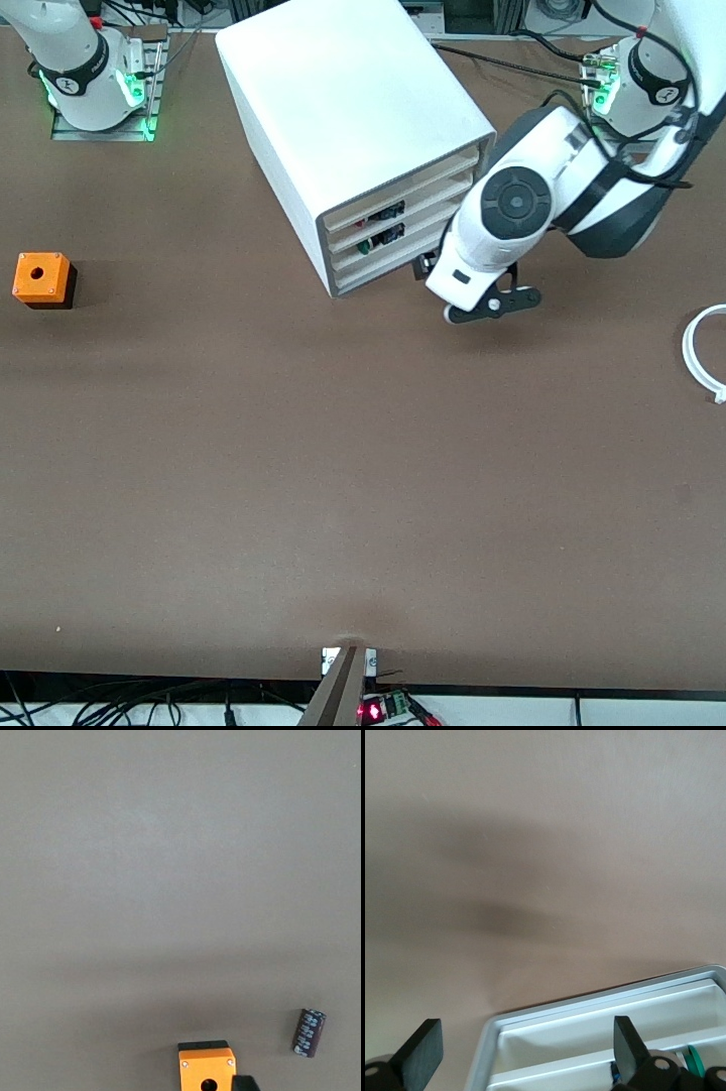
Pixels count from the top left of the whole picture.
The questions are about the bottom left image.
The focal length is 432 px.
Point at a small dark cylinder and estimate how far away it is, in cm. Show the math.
Location: (311, 1032)
Edge pixels: (301, 1056), (314, 1010)
Size in pixels = sqrt((314 - 301)^2 + (1056 - 1010)^2) = 48 px
Physical size: about 6.6 cm
Depth = focal length * physical size / size in pixels = 432 * 6.6 / 48 = 59.4 cm
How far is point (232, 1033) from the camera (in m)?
0.615
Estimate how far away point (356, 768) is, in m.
0.569
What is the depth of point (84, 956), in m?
0.613
